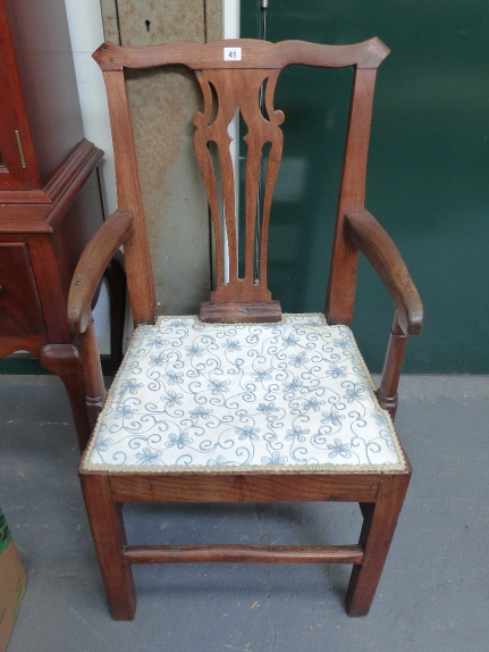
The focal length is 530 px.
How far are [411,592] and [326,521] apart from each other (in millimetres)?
247

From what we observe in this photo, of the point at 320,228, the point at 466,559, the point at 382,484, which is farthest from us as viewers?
the point at 320,228

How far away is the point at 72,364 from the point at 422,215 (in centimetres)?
101

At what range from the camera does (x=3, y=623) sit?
1.07 m

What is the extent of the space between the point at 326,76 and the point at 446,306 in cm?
78

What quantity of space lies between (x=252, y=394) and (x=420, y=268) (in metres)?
0.83

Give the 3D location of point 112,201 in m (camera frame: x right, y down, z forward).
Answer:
(-0.36, -0.34, 1.43)

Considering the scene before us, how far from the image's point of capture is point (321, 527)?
1336mm

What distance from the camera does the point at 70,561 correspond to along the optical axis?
4.08 feet

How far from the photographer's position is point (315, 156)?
4.49 feet

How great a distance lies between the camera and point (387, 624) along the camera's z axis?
1.14m

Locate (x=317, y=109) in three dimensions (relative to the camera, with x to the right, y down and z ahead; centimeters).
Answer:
(18, -54, 131)

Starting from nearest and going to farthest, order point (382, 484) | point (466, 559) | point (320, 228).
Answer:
point (382, 484) < point (466, 559) < point (320, 228)

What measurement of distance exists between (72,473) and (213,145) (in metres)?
0.95

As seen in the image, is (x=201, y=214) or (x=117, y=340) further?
(x=117, y=340)

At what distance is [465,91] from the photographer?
131 cm

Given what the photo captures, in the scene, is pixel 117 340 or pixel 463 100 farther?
pixel 117 340

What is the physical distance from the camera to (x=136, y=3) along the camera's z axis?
1.06 m

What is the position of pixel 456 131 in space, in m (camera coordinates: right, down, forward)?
(0.55, -0.50, 1.36)

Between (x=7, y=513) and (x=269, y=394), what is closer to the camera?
(x=269, y=394)

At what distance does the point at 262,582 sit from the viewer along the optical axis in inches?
47.8

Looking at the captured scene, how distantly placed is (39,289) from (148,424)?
1.19 ft

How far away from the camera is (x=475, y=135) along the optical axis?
1370mm
